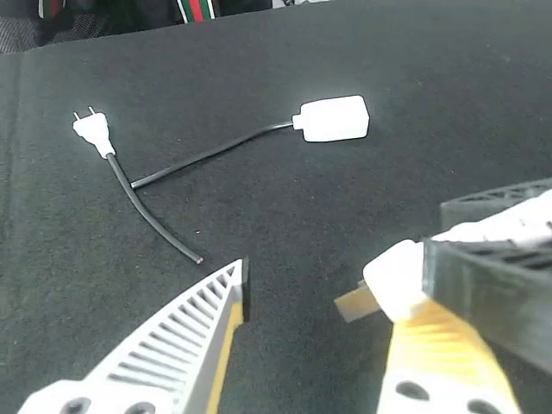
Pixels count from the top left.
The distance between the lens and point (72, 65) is 39.9 centimeters.
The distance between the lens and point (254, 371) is 19.9 centimeters.
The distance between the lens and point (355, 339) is 21.0 centimeters.
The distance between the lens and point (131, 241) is 25.1 centimeters.
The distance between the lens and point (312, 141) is 31.8 centimeters.
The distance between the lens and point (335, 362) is 20.3 centimeters.
